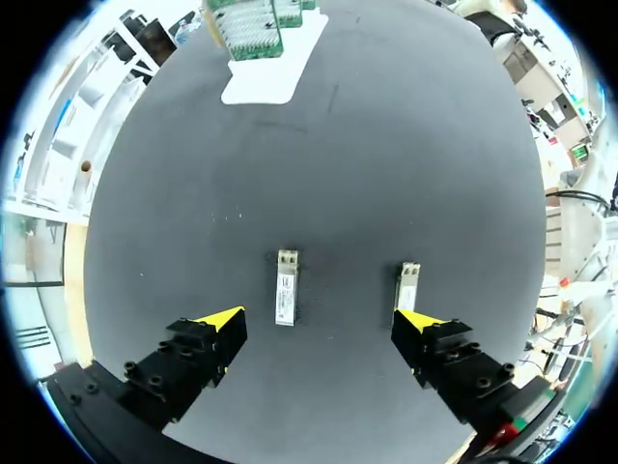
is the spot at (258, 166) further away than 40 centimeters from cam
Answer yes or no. No.
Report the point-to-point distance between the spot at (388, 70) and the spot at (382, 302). It's about 25.1 centimeters.
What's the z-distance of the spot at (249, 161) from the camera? Close to 16.1 centimeters.
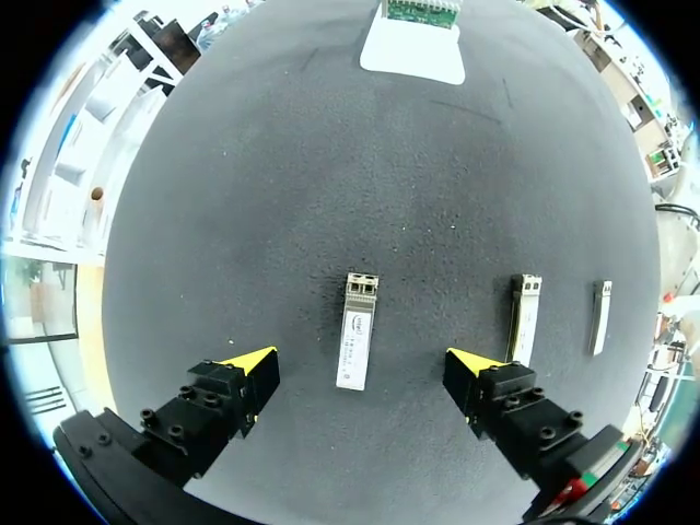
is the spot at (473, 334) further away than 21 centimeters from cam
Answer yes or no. No.
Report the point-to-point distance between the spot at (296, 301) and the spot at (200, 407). It's about 7.2 centimeters.
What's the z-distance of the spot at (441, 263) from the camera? Close to 11.1 centimeters.
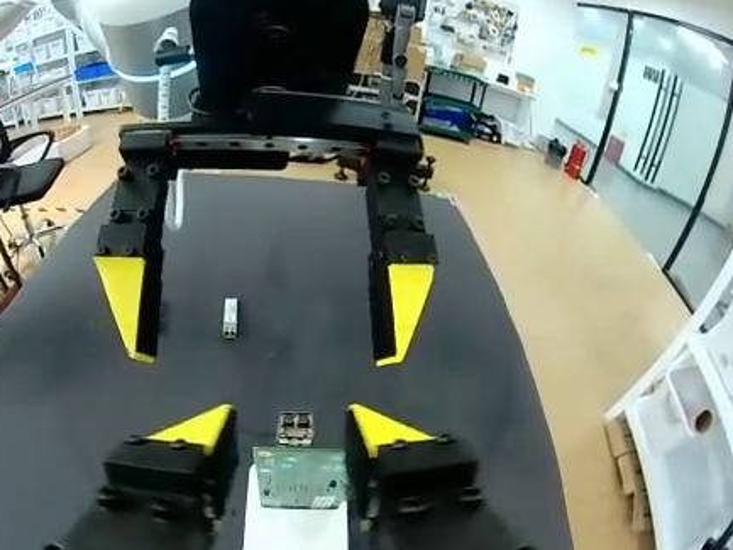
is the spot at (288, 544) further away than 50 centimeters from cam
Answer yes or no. No.
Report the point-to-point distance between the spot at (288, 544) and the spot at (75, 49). It's about 512.0 centimeters.
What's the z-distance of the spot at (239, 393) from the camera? Close to 30.7 centimeters.
